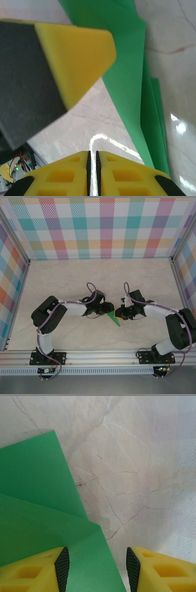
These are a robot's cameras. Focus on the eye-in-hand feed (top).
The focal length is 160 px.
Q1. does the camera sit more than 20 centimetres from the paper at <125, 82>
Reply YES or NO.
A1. NO

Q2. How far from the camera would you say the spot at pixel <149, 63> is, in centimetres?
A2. about 10.3 centimetres

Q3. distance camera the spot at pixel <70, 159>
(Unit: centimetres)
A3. about 7.7 centimetres

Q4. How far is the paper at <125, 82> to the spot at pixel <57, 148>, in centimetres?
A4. about 19.3 centimetres

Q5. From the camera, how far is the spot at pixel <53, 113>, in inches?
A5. about 2.7 inches

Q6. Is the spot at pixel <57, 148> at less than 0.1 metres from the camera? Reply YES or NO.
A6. NO

